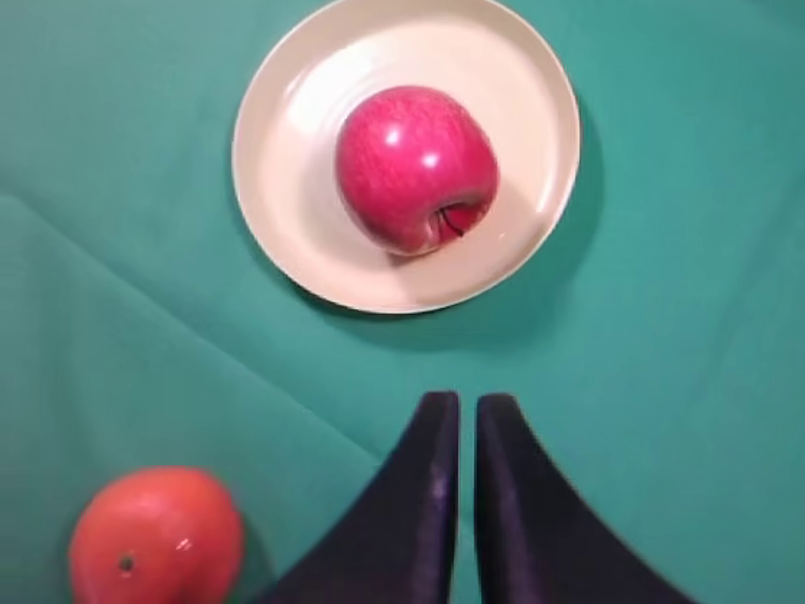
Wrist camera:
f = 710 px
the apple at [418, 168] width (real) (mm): 68
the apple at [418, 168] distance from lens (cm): 30.2
